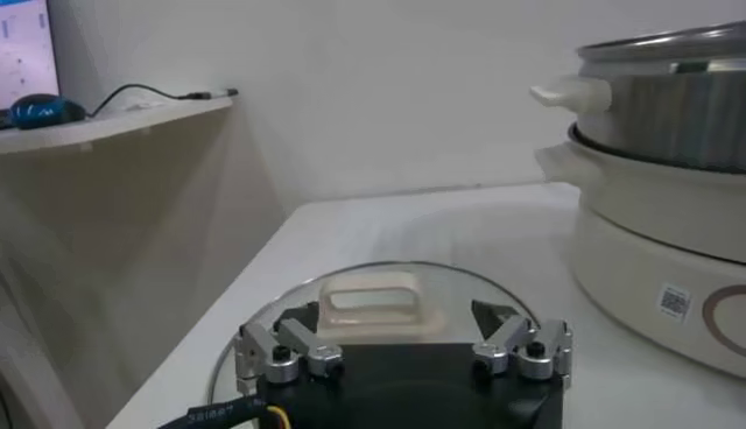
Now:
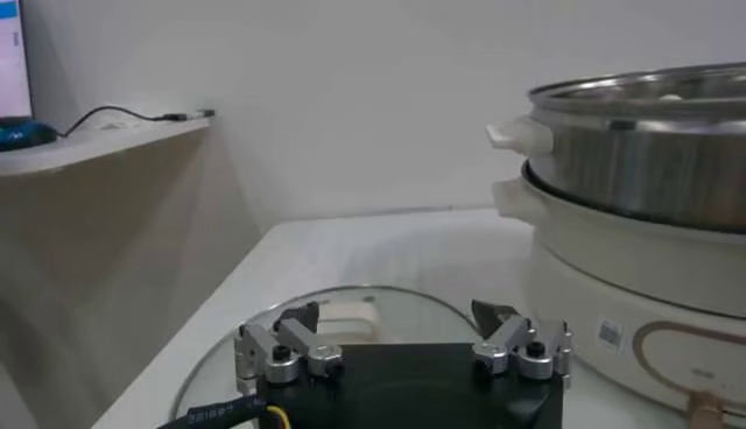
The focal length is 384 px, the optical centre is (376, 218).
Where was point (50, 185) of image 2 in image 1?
[78, 169]
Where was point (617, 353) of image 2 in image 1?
[683, 322]
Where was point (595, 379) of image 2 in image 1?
[653, 351]
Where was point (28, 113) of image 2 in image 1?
[56, 93]
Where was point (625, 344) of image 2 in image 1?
[693, 312]
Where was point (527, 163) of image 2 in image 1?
[574, 128]
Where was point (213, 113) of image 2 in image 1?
[237, 92]
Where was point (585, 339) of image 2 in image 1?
[642, 309]
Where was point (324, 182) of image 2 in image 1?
[349, 161]
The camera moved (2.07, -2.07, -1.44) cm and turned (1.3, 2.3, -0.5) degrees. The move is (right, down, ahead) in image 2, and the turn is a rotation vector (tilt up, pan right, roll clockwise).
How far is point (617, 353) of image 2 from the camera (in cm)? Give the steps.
Same point in image 1: (683, 322)
Lens distortion: small
Corrected for the turn = (683, 322) rotated by (-1.3, -2.3, 0.5) degrees = (659, 331)
Disparity in x = 659 - 617 = 42 px
Pixels from centre = 659 - 376 = 283 px
Depth = (focal length × move right - pixels from centre × move ahead) / disparity = (384 × 2.07 - 283 × (-1.44)) / 42 = (794.88 - (-407.52)) / 42 = 1202.4 / 42 = 28.6 cm
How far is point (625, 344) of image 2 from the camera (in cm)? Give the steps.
Same point in image 1: (693, 312)
Lens distortion: small
Corrected for the turn = (693, 312) rotated by (-1.3, -2.3, 0.5) degrees = (669, 321)
Disparity in x = 669 - 625 = 44 px
Pixels from centre = 669 - 376 = 293 px
Depth = (focal length × move right - pixels from centre × move ahead) / disparity = (384 × 2.07 - 293 × (-1.44)) / 44 = (794.88 - (-421.92)) / 44 = 1216.8 / 44 = 27.7 cm
